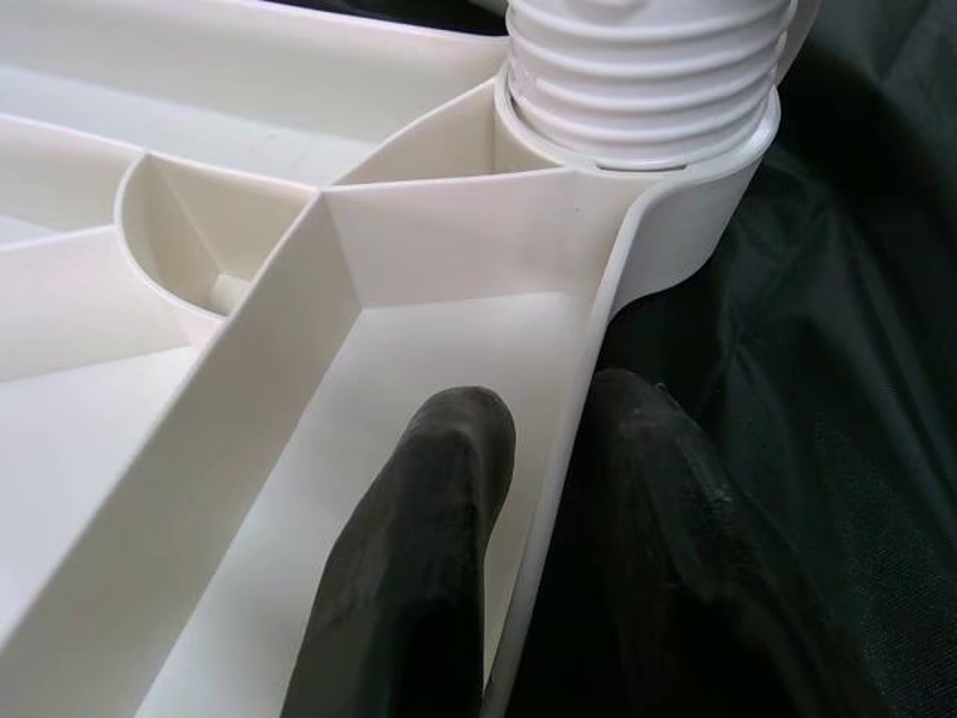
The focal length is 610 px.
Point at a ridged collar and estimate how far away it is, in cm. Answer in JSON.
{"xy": [645, 75], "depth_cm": 10.4}
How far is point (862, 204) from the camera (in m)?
0.137
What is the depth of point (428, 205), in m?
0.128
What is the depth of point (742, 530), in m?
0.061
